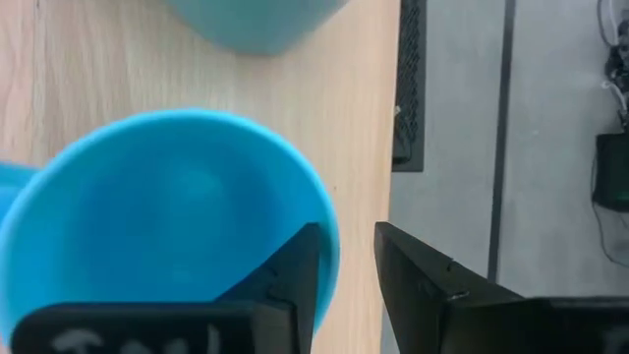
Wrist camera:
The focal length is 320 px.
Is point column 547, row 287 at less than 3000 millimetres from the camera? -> Yes
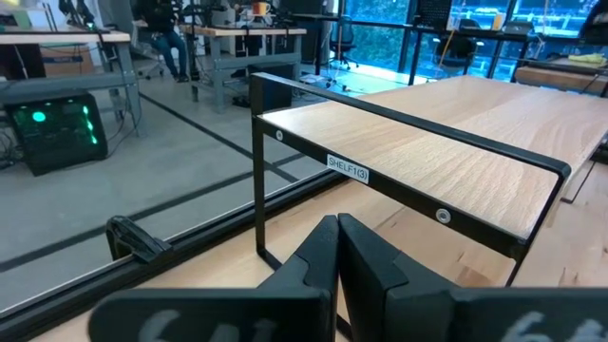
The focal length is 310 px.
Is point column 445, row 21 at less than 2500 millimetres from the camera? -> No
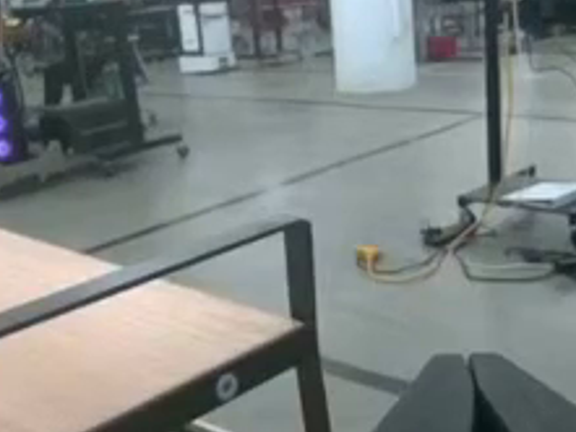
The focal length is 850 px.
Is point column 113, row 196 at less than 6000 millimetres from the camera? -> Yes
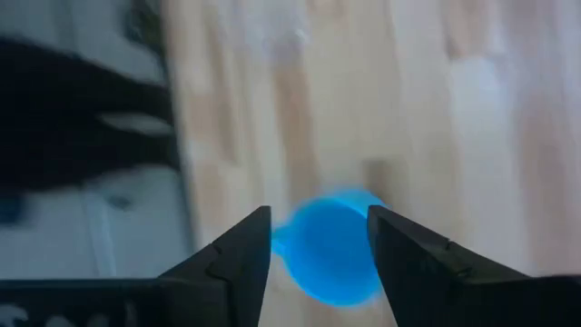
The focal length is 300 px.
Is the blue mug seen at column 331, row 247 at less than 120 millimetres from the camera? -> No
